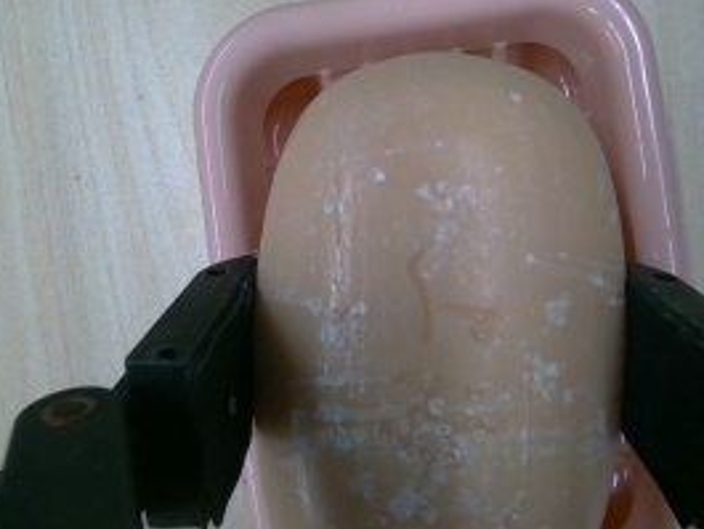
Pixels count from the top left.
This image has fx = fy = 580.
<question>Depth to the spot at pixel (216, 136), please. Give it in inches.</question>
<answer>About 4.2 inches.</answer>
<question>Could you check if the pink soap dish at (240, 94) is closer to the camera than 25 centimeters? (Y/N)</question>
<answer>Y</answer>
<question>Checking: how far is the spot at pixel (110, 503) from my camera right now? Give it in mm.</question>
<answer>About 54 millimeters.</answer>
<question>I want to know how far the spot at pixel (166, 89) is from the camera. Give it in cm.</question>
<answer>Its depth is about 14.3 centimeters.</answer>
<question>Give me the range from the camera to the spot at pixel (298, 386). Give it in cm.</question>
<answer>Estimated at 7.9 centimeters.</answer>
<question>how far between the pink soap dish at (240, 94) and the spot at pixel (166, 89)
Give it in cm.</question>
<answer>Around 4.5 centimeters.</answer>
